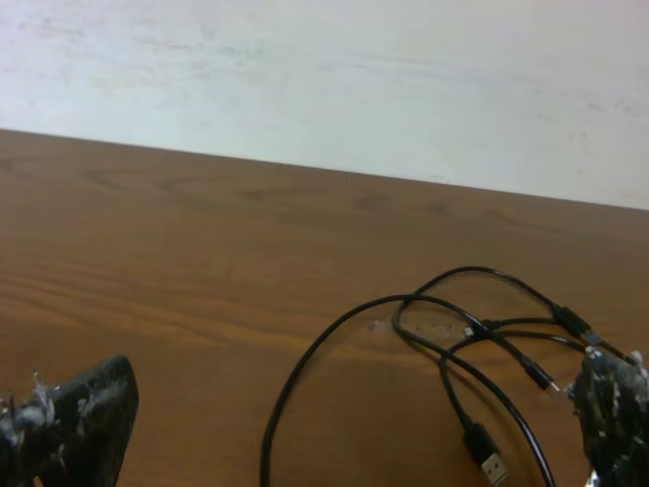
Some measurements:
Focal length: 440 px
Query: What's the distance from my viewpoint to the USB plug at [488, 461], in inches? Reply in plain English.
Result: The USB plug at [488, 461] sits 9.8 inches from the camera.
Query: does the spot at pixel [463, 300] sit closer to the lens than the spot at pixel [46, 56] does
Result: Yes
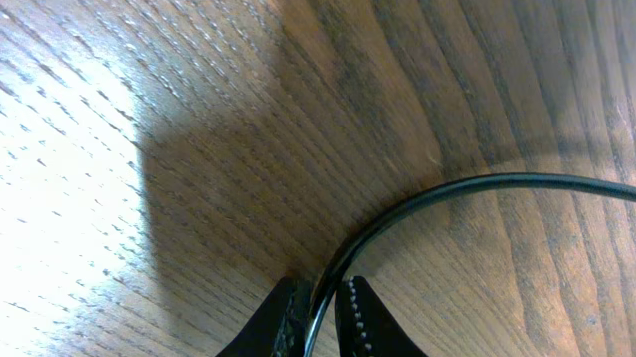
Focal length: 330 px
Query: What's the distance from my viewpoint to the spot at pixel [69, 114], in inches? Reply in plain English.
Result: The spot at pixel [69, 114] sits 2.6 inches from the camera.
Query: does the spot at pixel [420, 318] sit closer to the lens than the spot at pixel [320, 24] does
Result: No
